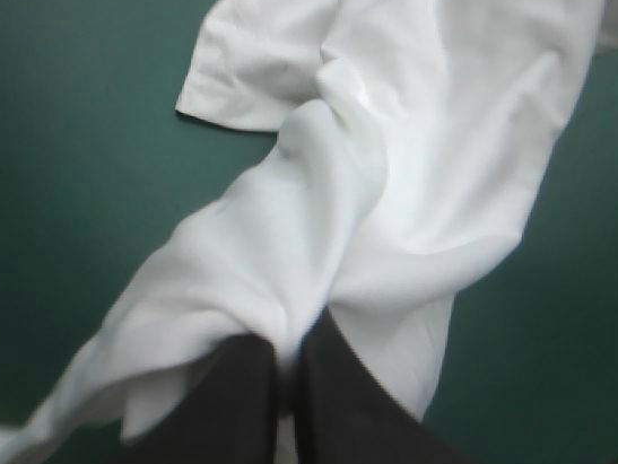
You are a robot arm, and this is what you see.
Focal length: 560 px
(1) Does the spot at <427, 454> or the spot at <338, 346> sit farther from the camera?
Solution: In terms of distance to the camera, between the spot at <427, 454> and the spot at <338, 346> the larger belongs to the spot at <338, 346>.
(2) For this image, determine the depth of the spot at <42, 69>. I need it in inches.
Solution: The spot at <42, 69> appears at a camera distance of 12.6 in.
(3) From this vantage point, how far off is the spot at <153, 225>? I need it in inches.
Solution: The spot at <153, 225> has a depth from the camera of 13.2 in.
(4) Need depth of the spot at <175, 92> from the camera. I need it in inches.
Solution: The spot at <175, 92> appears at a camera distance of 13.3 in.
(5) how far past the spot at <395, 429> is the spot at <5, 27>, depth-wise
I need it in inches.
Solution: Relative to the camera, the spot at <5, 27> is deeper than the spot at <395, 429> by 9.5 in.
(6) Distance between the spot at <42, 69> and the spot at <153, 225> please
I need it in inches.
Solution: The straight-line distance between the spot at <42, 69> and the spot at <153, 225> is 4.4 in.
